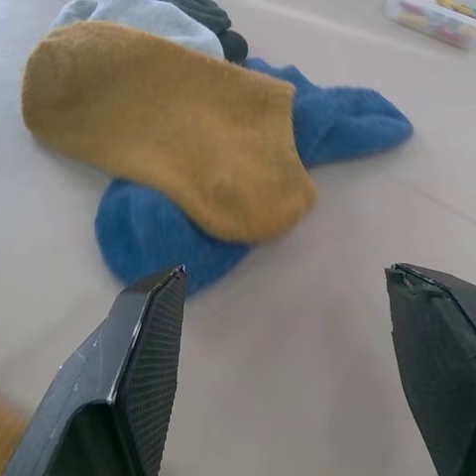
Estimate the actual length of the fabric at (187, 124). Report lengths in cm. around 15.4 cm
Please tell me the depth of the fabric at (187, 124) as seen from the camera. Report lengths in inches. 7.8 in from the camera.
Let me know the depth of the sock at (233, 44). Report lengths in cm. 25.0 cm, roughly.
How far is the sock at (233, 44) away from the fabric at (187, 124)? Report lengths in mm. Somewhere around 87 mm.
